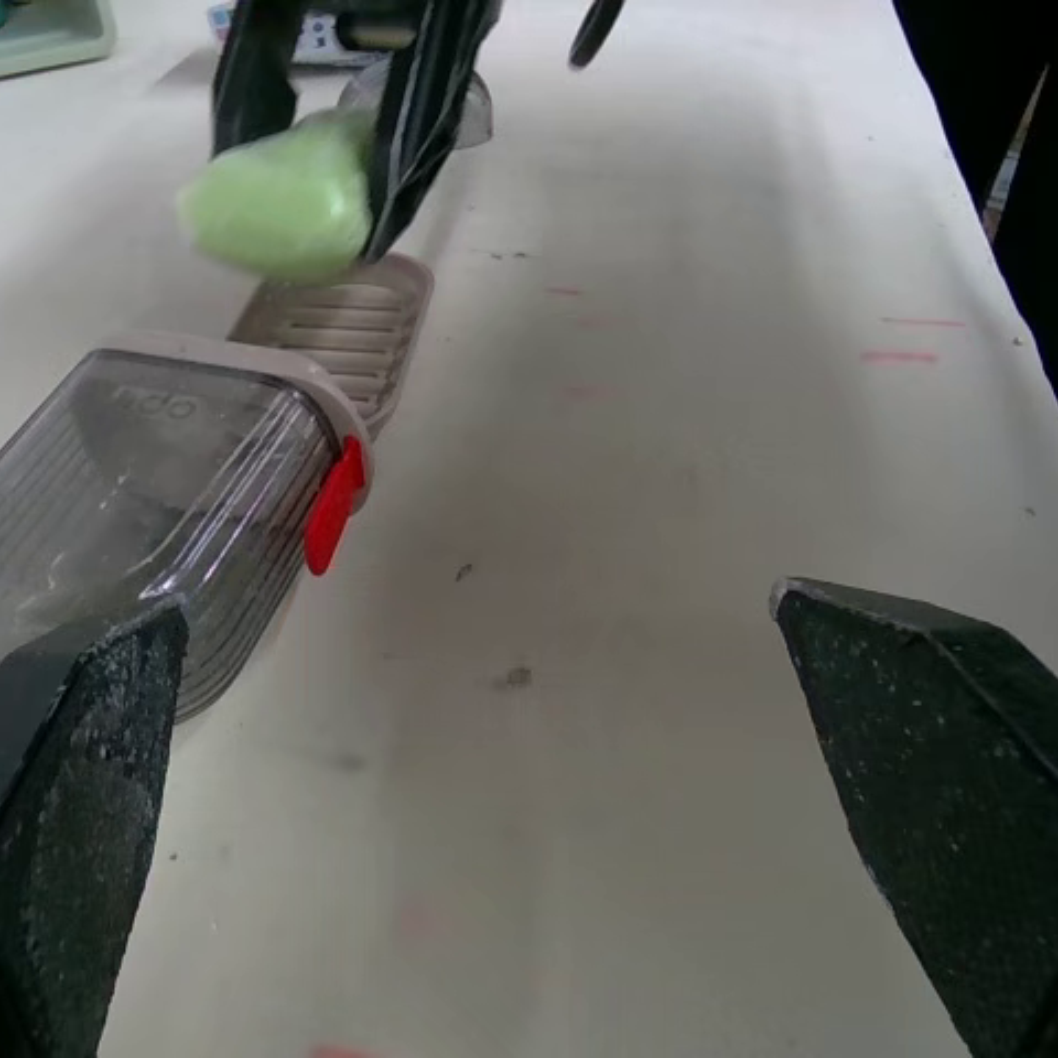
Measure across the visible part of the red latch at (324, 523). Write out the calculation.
True span ≈ 3.0 cm
Opposite edges: (306, 567), (358, 445)
Span in the image = sqrt((358 - 306)^2 + (567 - 445)^2) = 133 px
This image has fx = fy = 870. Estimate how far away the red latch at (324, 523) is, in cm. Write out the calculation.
Distance from the camera = focal length * true span / span in the image = 870 * 3.0 / 133 = 19.6 cm
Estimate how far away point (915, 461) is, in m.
0.212
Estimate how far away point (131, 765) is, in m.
0.081
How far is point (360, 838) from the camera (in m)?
0.151
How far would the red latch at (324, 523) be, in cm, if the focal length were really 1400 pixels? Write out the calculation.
Distance from the camera = focal length * true span / span in the image = 1400 * 3.0 / 133 = 31.6 cm
